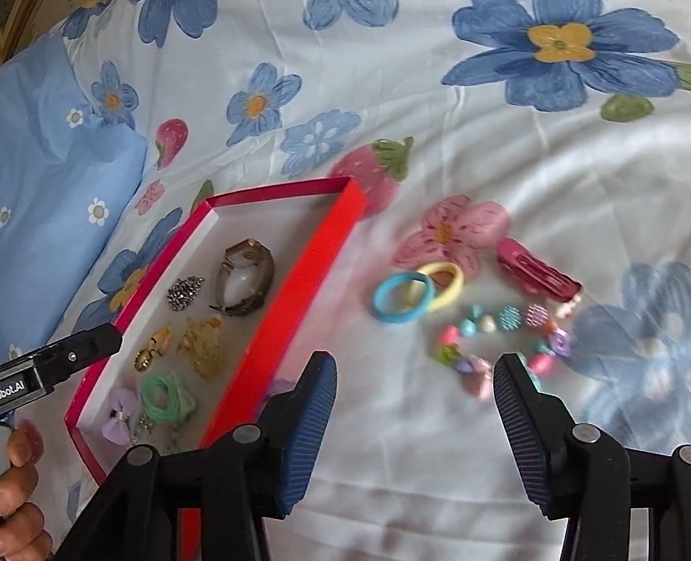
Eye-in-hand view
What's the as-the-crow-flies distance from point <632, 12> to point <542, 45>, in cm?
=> Just about 13.8 cm.
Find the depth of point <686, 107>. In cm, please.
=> 19.4 cm.
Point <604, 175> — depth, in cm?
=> I'd say 20.1 cm.
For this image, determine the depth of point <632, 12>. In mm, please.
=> Point <632, 12> sits about 269 mm away.
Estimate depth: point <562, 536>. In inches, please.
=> 4.1 in or so.
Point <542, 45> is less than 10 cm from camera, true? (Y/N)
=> N
